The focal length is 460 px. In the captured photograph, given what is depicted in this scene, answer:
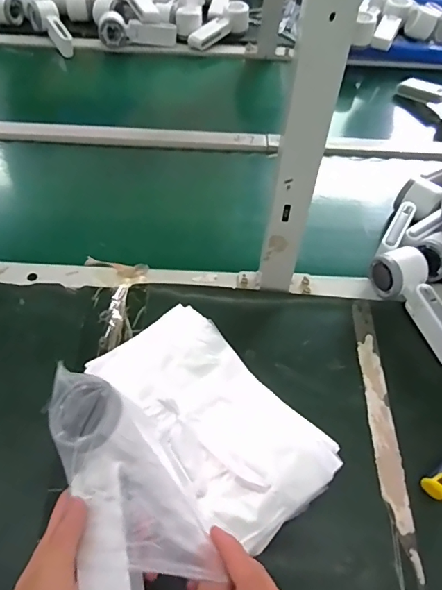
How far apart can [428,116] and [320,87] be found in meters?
0.68

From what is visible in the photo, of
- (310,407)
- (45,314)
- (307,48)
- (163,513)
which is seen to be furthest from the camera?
(45,314)

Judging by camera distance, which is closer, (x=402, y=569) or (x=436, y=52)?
(x=402, y=569)

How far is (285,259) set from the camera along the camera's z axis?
57.5 cm

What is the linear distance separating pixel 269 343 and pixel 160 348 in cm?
15.0

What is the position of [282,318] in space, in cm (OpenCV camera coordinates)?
(7.8, 3.2, 58.7)

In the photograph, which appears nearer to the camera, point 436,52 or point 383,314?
point 383,314

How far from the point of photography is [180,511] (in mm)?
299

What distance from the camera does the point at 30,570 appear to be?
29.4 cm

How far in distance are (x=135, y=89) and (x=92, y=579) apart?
1129mm

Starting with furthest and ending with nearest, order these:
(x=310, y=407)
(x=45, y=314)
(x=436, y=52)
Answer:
(x=436, y=52) > (x=45, y=314) > (x=310, y=407)

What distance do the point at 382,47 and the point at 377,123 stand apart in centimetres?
14.9

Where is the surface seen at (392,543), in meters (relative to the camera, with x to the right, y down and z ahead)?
(0.167, 0.243, 0.437)

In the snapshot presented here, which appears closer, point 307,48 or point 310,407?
point 307,48

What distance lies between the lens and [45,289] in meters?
0.61

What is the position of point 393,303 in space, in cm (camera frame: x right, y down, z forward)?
(23.3, 1.4, 62.8)

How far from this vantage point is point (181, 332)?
0.50 m

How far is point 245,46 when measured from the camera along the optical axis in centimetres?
108.1

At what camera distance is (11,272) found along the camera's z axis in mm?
631

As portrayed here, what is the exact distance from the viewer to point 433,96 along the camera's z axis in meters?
0.94

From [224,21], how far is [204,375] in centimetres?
91.3

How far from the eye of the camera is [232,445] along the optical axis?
438mm

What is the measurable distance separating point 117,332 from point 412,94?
80.1cm
